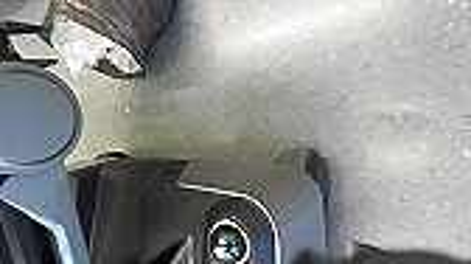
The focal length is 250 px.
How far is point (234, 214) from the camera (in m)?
0.287
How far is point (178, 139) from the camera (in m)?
0.704
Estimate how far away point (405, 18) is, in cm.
42.4
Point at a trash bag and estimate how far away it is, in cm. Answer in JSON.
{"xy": [107, 32], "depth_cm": 51.4}
